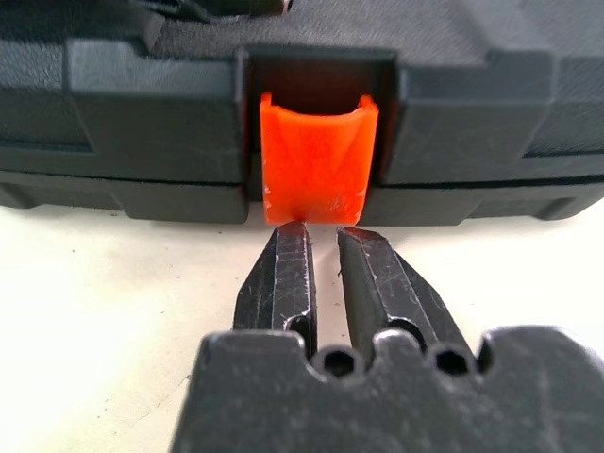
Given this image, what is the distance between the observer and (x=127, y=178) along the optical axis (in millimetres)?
92

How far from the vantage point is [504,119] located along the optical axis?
0.076 m

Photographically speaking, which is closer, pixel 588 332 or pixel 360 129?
pixel 360 129

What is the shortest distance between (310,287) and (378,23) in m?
0.058

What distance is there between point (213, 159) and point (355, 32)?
41 mm

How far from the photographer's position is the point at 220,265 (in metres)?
0.117

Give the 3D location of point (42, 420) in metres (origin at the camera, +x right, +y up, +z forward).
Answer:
(-0.064, -0.050, 0.092)

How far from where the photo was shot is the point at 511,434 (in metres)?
0.045

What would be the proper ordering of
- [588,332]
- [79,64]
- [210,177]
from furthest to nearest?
[588,332], [210,177], [79,64]

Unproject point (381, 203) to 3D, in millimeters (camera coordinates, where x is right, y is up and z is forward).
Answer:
(23, 5, 104)

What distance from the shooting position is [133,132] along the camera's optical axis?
7.7 cm

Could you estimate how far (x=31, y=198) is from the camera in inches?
4.63

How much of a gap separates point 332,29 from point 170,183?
0.170 feet

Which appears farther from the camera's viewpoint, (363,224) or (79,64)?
(363,224)

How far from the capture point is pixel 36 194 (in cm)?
11.5

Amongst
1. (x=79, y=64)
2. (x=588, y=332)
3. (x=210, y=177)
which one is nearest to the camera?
(x=79, y=64)

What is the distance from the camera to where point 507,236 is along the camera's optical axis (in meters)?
0.126

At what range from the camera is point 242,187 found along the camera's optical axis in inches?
3.74

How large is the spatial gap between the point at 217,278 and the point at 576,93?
0.330 ft

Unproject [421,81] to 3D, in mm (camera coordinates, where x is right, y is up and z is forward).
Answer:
(24, 27, 73)

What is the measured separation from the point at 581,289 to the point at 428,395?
0.099m

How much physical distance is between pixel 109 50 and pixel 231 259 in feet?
0.219
